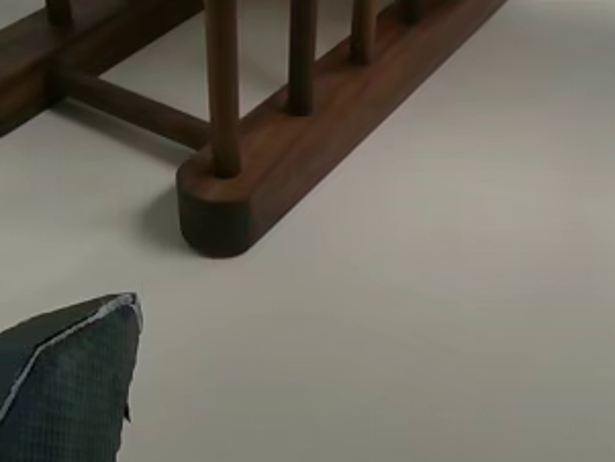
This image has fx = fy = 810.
How far into the scene is point (113,80), counting from the camera, in centimetres?
28.7
Estimate depth: point (48,436). Report lengths in centimetres.
7.4
depth of point (86,338)
Report lengths in centimetres.
8.7
what depth is point (127,29) at
Report lengths in centimetres.
29.1
If I'm looking through this camera, how far away is point (268,115), in centimetres?
24.2
From the camera's viewpoint, is point (270,244) closer in than point (72,432)? Reply YES or NO.
NO
how far is point (72,432) from point (113,80) in real life
Report lengths in centimetres.
22.3
Please give distance of point (127,29) from point (268,115). Report lengths in centimetres.
8.0
